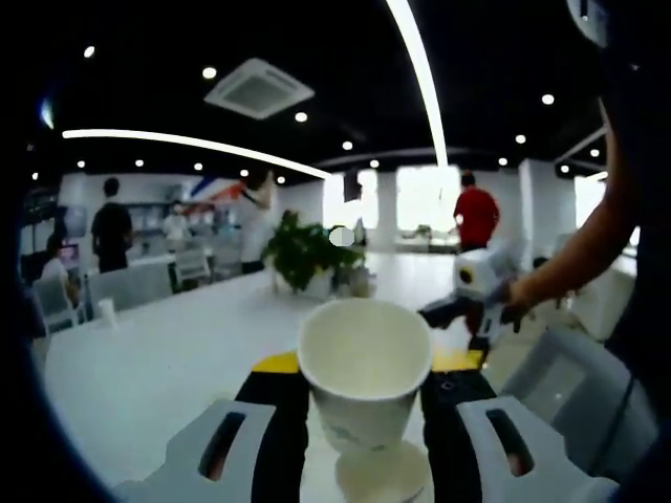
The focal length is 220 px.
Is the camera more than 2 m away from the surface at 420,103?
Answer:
Yep.
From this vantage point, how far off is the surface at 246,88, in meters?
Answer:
1.520
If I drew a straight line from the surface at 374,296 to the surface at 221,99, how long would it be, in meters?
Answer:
2.459
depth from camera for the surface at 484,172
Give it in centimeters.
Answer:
425.6
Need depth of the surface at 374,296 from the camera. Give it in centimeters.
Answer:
85.3
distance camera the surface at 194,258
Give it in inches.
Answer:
88.8
